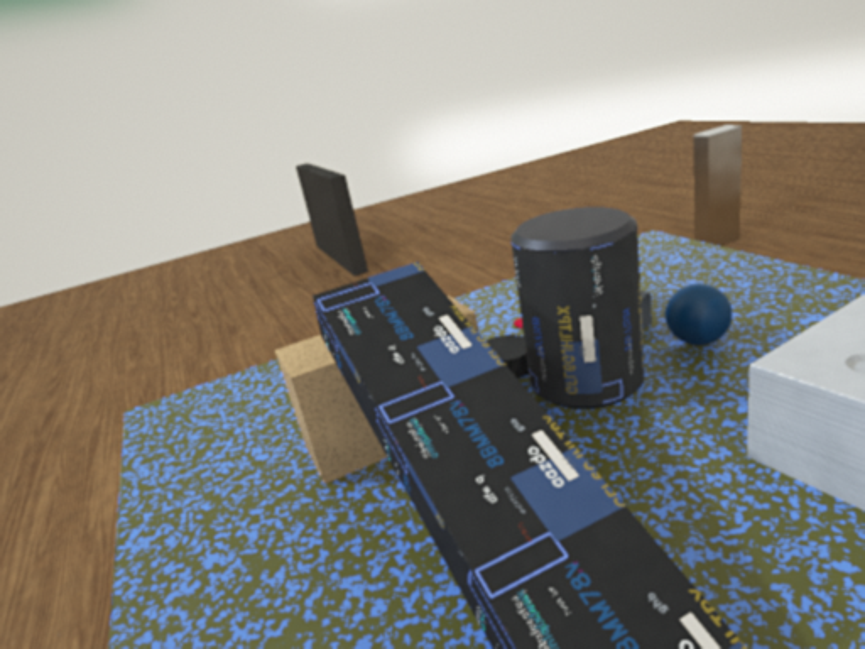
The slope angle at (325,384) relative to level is 90 deg.
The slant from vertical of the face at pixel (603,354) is 0 deg.
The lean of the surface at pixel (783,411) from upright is 0 deg.
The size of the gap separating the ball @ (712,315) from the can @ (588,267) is 3.2 cm.
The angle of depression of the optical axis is 23 deg.
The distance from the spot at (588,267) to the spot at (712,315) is 11.8 cm.
